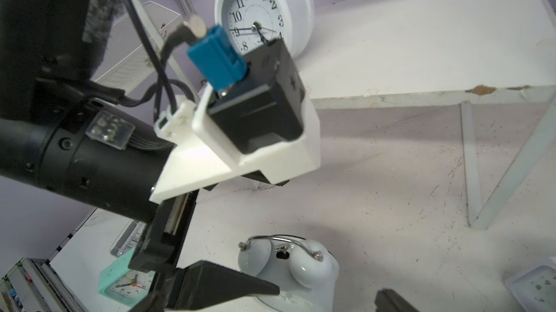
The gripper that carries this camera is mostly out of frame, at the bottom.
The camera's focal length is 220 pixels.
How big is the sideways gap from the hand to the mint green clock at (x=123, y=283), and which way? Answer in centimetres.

19.6 cm to the left.

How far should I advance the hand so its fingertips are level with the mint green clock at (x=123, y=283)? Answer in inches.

5.6 in.

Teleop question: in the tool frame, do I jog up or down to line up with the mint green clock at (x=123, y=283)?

Down.

